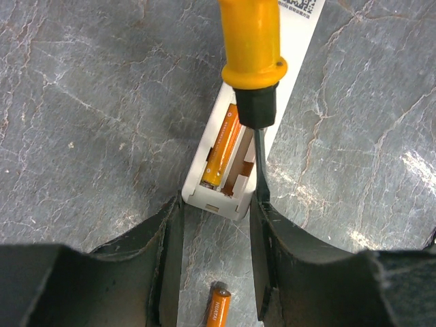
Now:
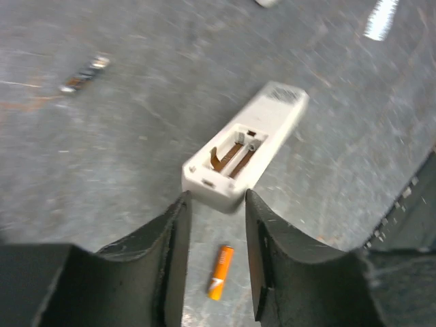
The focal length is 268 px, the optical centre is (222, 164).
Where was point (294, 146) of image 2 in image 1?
[314, 128]
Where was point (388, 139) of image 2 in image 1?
out of view
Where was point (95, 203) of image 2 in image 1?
hidden
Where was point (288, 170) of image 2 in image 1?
[305, 166]
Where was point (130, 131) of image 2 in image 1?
[47, 137]
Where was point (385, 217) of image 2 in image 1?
out of view
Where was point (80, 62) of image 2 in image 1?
out of view
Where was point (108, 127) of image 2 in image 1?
[10, 136]
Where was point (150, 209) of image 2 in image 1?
hidden
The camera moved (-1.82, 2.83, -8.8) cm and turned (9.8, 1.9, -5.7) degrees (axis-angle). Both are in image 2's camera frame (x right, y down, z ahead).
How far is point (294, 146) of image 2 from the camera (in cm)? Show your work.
Match in image 1: (314, 128)
Lens distortion: small
Corrected for the turn = (314, 128) rotated by (-9.8, -1.9, 5.7) degrees = (305, 183)
Shift in y = 183 - 146 = 37 px
Pixels from centre = 183 - 164 = 19 px
Depth = (focal length * move down - pixels from centre * move ahead) / shift = (268 * 2.83 - 19 * (-8.8)) / 37 = (758.44 - (-167.2)) / 37 = 925.64 / 37 = 25.0 cm
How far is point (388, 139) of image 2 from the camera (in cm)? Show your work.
Match in image 1: out of view, so can't triangulate
Depth: about 28.1 cm
